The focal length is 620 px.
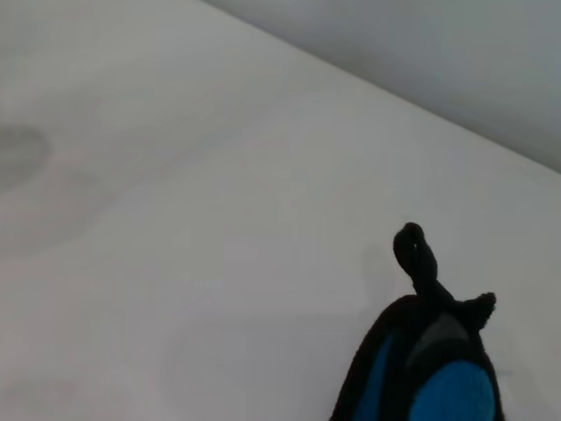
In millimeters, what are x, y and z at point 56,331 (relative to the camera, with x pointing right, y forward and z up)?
(-98, 281, -53)

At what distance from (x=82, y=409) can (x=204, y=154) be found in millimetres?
171

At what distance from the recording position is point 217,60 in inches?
18.08

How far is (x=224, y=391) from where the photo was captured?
0.264 meters

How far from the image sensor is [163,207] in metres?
0.344

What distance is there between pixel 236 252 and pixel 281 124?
4.51 inches

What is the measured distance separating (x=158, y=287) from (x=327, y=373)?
0.300ft

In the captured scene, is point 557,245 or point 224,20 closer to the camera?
point 557,245

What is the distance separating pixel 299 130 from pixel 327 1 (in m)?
0.131

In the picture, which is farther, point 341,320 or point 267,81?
point 267,81

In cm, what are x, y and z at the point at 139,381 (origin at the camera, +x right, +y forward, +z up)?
(-5.9, 26.6, -7.1)

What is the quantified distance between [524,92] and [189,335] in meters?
0.249

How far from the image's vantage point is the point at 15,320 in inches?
11.22

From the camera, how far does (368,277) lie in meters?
0.308

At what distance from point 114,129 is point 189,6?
0.578ft

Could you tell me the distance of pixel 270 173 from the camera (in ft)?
1.202

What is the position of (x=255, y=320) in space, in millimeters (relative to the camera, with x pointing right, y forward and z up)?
(-12, 290, -51)

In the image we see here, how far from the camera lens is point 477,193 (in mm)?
352

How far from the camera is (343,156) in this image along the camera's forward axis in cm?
37.7

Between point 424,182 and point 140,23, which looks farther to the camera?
point 140,23

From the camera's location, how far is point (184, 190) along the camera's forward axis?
0.355 meters
